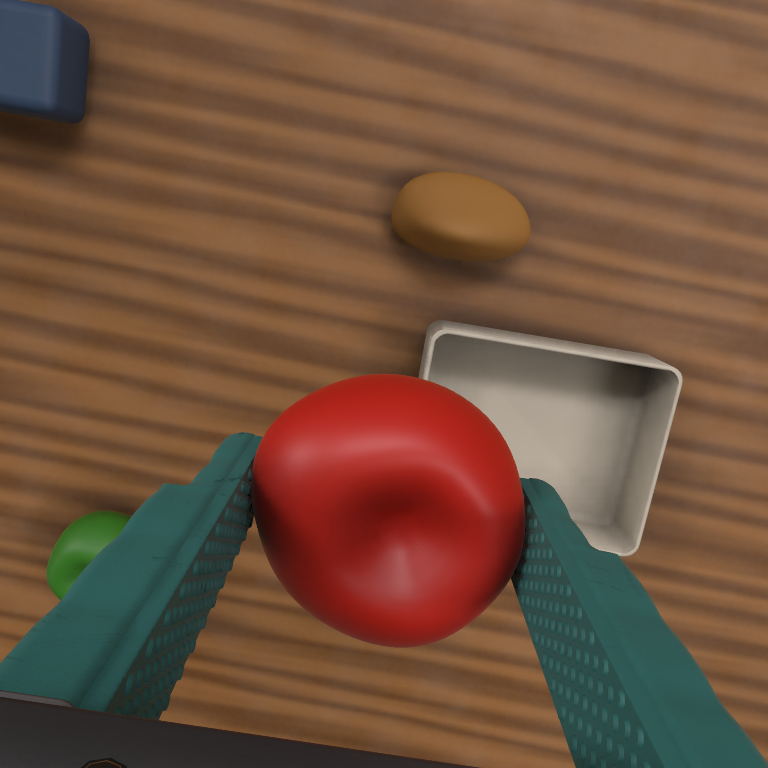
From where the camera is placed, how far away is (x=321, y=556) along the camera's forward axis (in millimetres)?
169

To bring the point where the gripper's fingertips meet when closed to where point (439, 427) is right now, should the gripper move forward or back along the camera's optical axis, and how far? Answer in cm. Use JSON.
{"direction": "back", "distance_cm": 3.6}

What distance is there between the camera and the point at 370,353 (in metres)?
0.49

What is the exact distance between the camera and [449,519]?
0.17m

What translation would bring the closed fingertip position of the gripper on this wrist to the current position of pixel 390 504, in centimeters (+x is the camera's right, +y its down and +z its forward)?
(0.1, -0.3, -3.3)

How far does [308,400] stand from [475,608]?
6.7cm

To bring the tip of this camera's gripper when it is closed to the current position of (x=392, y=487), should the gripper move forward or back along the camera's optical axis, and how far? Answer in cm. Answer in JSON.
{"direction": "back", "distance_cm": 3.8}

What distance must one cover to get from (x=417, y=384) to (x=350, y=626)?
0.211 ft

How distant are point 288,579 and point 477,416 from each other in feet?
0.21

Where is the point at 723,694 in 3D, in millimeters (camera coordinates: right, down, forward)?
(262, 239, 540)

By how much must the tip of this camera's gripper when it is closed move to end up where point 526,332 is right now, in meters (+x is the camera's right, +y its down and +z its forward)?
(0.097, -0.068, 0.276)

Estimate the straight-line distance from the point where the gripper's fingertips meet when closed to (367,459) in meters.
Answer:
0.04

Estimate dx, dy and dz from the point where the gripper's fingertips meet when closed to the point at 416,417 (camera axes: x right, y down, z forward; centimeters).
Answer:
(0.7, -2.4, -3.6)

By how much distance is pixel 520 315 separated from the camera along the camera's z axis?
479 mm

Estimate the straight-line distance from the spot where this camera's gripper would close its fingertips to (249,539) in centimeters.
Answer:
33.7

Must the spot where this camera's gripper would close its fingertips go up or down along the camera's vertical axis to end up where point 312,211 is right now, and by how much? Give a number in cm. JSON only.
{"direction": "up", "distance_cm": 14.7}

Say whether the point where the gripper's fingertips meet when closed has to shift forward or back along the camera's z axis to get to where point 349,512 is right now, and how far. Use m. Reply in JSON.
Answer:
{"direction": "back", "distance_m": 0.038}

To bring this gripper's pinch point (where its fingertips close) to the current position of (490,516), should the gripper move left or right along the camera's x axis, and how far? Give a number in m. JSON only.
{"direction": "right", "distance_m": 0.025}

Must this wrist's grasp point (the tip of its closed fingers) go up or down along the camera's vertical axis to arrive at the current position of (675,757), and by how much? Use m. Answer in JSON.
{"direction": "down", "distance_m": 0.019}

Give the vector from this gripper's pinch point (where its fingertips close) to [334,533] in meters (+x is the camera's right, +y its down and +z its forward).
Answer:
(-0.012, 0.003, -0.038)
